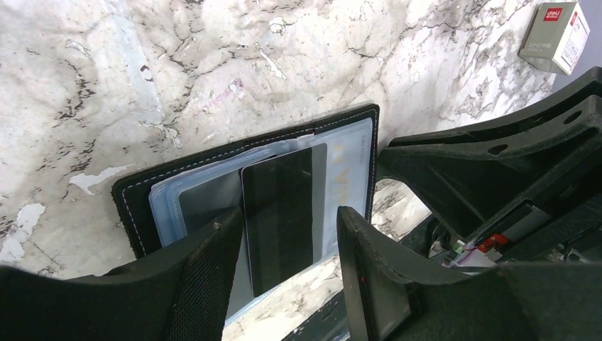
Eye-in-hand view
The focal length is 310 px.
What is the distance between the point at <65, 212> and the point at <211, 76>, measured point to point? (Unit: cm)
About 7.4cm.

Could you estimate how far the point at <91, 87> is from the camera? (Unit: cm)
10.2cm or so.

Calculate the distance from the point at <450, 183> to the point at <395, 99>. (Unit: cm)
It's about 7.1cm.

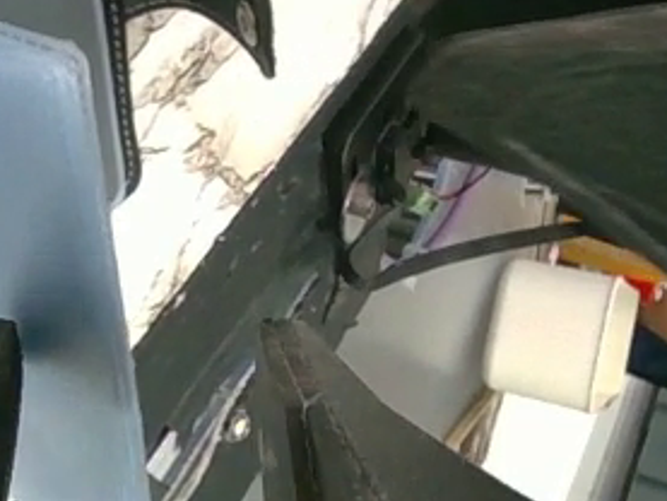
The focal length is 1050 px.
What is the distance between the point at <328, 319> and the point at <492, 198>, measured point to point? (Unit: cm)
About 23.9cm.

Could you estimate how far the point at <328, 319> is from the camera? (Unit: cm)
42.6cm or so.

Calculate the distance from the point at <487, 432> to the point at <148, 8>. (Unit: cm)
It's about 71.3cm.

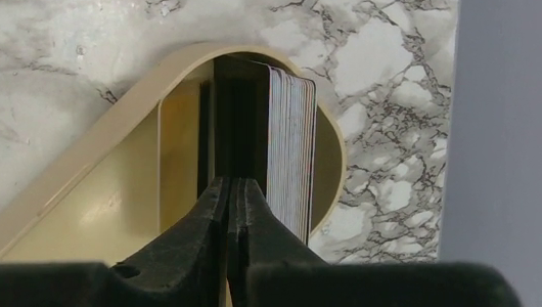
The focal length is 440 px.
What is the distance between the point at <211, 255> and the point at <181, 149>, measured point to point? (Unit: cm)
About 12.6cm.

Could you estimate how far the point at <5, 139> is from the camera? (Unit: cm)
17.5cm or so.

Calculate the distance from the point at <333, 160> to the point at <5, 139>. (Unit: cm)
It's about 15.2cm.

